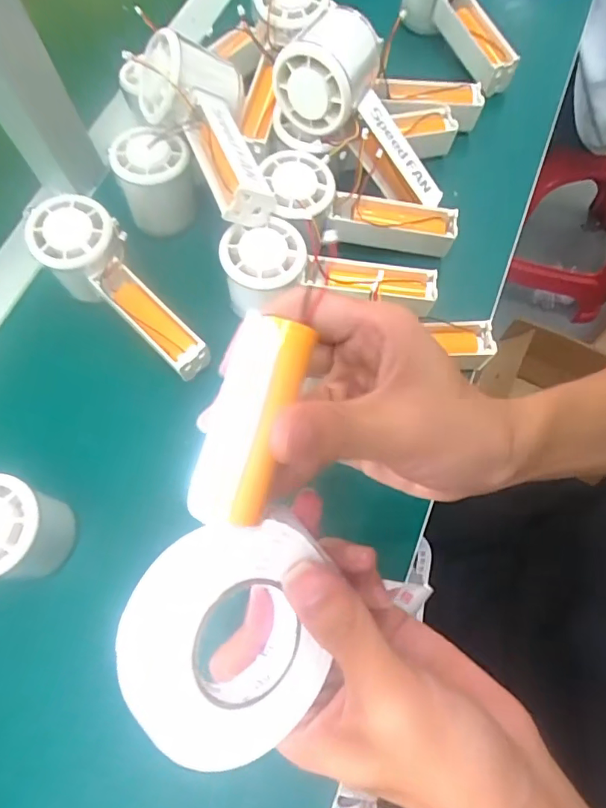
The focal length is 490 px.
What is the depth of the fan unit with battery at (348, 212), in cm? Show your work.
Edges: (260, 168), (454, 242)
Physical size ≈ 15.6 cm
Apparent size = sqrt((454 - 260)^2 + (242 - 168)^2) = 208 px
Distance from the camera = focal length * physical size / apparent size = 490 * 15.6 / 208 = 36.8 cm
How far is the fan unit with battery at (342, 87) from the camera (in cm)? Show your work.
Edges: (340, 6), (418, 204)
Physical size ≈ 15.7 cm
Apparent size = sqrt((418 - 340)^2 + (204 - 6)^2) = 213 px
Distance from the camera = focal length * physical size / apparent size = 490 * 15.7 / 213 = 36.1 cm
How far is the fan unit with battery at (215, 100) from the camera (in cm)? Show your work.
Edges: (146, 45), (275, 206)
Physical size ≈ 13.9 cm
Apparent size = sqrt((275 - 146)^2 + (206 - 45)^2) = 206 px
Distance from the camera = focal length * physical size / apparent size = 490 * 13.9 / 206 = 33.1 cm
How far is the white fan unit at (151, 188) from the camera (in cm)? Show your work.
Edges: (151, 127), (152, 237)
Physical size ≈ 8.5 cm
Apparent size = sqrt((152 - 151)^2 + (237 - 127)^2) = 110 px
Distance from the camera = focal length * physical size / apparent size = 490 * 8.5 / 110 = 37.9 cm
